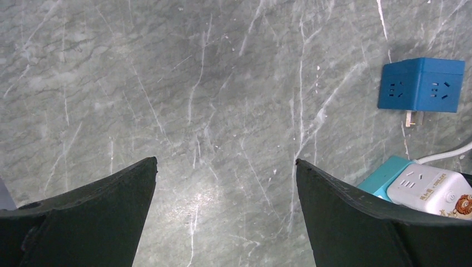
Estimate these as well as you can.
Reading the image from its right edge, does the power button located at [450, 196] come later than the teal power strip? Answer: No.
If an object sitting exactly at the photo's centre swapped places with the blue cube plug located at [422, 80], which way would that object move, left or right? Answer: Right.
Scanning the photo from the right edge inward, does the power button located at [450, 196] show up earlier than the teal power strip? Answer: Yes.
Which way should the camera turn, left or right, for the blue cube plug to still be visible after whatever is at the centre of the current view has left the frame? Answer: Right.
